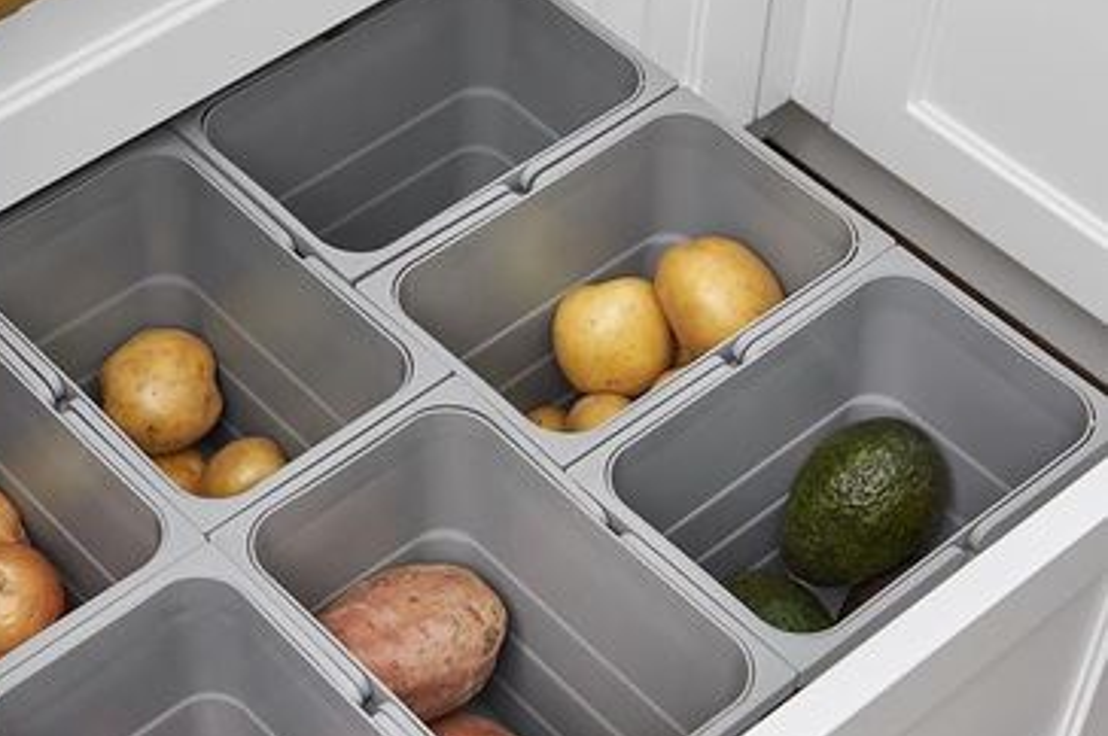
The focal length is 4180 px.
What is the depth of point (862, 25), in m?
2.56
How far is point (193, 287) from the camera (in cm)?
239.3
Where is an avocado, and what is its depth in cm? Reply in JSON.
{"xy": [862, 503], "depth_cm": 227.0}
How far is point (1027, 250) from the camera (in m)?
2.55
